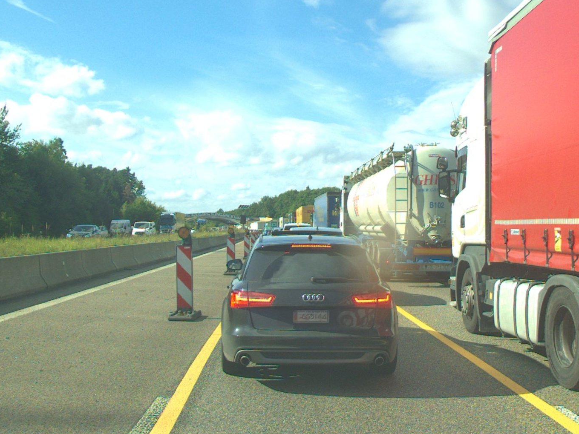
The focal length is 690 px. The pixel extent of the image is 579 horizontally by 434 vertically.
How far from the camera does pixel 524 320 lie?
800cm

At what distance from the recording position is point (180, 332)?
33.4 feet

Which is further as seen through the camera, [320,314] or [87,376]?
[87,376]

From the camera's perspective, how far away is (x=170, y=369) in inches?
293

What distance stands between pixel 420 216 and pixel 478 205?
8.69 meters

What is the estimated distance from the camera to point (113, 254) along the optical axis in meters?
24.3

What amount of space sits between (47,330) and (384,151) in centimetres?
1259

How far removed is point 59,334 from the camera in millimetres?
9848

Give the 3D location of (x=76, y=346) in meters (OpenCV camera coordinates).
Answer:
(-2.74, 1.60, 8.92)

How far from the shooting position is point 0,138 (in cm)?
7626

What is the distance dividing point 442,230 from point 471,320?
27.3ft

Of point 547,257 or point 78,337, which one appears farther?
point 78,337

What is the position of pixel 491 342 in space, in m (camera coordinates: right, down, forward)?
(2.79, 1.65, 9.43)

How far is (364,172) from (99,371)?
19335mm

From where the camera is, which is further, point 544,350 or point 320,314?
point 544,350

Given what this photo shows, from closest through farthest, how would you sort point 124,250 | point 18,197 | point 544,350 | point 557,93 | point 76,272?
point 557,93 < point 544,350 < point 76,272 < point 124,250 < point 18,197

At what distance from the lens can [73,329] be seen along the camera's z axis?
10.4 metres

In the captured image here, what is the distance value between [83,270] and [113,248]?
12.8 ft

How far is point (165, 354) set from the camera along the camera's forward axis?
8.42 meters

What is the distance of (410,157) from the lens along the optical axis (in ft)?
61.8

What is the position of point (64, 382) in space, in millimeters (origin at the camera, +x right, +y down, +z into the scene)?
(-2227, 1560, 6836)

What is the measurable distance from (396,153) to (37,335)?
39.9 ft

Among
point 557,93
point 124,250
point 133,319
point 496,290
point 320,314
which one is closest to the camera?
point 320,314
